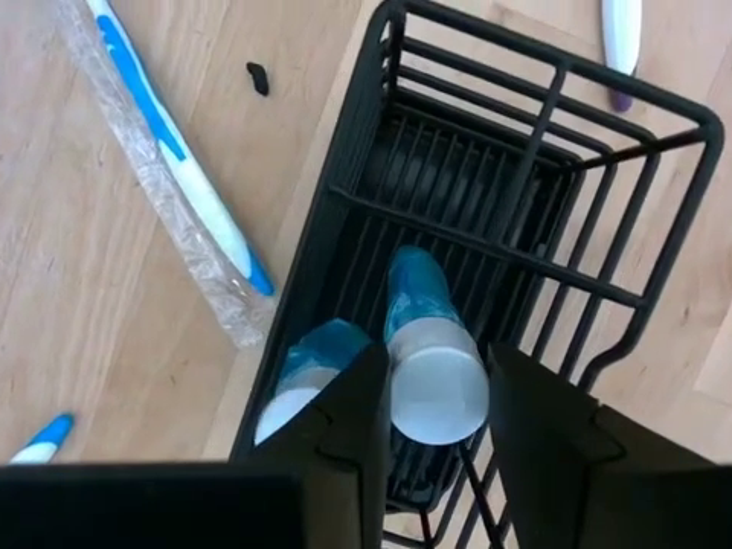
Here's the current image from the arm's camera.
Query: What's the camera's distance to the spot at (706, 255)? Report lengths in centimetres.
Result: 19.8
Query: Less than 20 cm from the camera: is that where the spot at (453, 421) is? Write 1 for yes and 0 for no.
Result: 1
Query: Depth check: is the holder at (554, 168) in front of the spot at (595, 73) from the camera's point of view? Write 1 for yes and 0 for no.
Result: 0
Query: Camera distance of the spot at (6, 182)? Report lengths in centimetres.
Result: 19.9
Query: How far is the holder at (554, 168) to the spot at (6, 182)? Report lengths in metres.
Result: 0.211
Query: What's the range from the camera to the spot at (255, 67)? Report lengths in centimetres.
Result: 19.0
